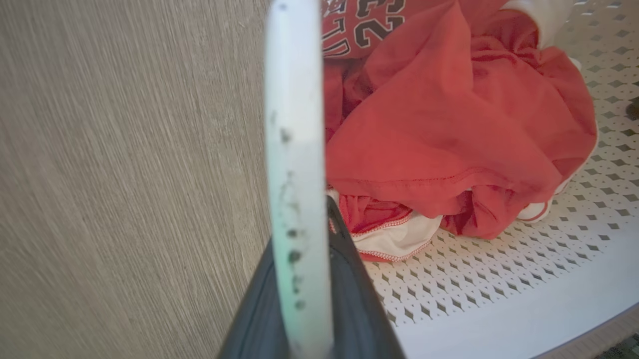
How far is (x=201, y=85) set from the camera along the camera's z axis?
0.630 feet

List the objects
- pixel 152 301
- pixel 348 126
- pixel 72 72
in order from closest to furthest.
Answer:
pixel 348 126
pixel 72 72
pixel 152 301

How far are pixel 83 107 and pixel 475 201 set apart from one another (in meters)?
0.298

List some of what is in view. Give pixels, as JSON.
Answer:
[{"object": "white handle", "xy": [294, 149]}]

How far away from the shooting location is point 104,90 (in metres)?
0.174

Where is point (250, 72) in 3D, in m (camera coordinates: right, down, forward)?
(-0.055, -0.080, 0.198)

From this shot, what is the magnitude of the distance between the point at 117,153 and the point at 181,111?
0.193ft

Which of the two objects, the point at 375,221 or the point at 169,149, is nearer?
the point at 375,221

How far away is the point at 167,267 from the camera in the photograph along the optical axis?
21.9cm

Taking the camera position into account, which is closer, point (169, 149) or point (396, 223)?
point (396, 223)

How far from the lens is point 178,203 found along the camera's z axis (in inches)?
8.15

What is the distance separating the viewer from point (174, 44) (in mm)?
181

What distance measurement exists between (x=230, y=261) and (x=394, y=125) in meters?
0.194

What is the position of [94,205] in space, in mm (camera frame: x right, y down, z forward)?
(-181, 29, 191)

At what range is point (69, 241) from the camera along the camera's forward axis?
0.194 meters

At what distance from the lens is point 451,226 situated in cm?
20.1

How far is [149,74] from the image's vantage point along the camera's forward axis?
0.181 m

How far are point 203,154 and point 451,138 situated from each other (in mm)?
185
